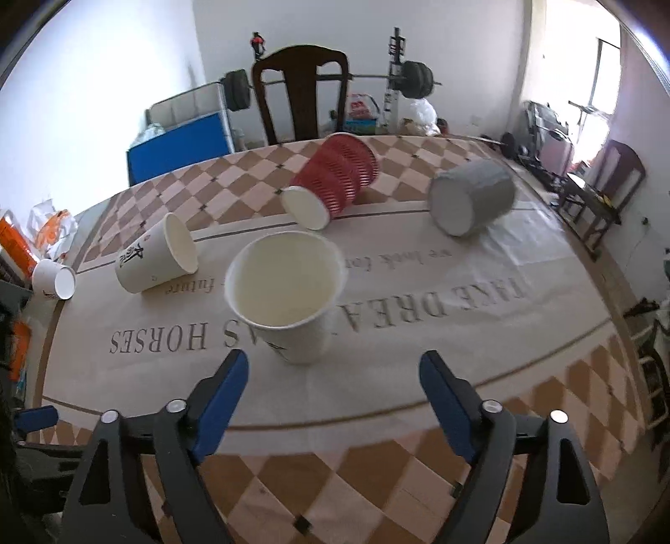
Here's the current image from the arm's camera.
Estimate the camera's range to the spot at pixel 444,210.
~27.0cm
Estimate the camera's range to the spot at pixel 336,198.
~26.1cm
Estimate the camera's range to the spot at pixel 437,336.
~21.3cm
Estimate the camera's range to the spot at pixel 385,97.
~159.8cm
Estimate the camera's range to the spot at pixel 498,150.
~208.1cm
Estimate the camera's range to the spot at pixel 373,324.
~22.3cm
distance from camera to the spot at pixel 286,376?
~19.7cm
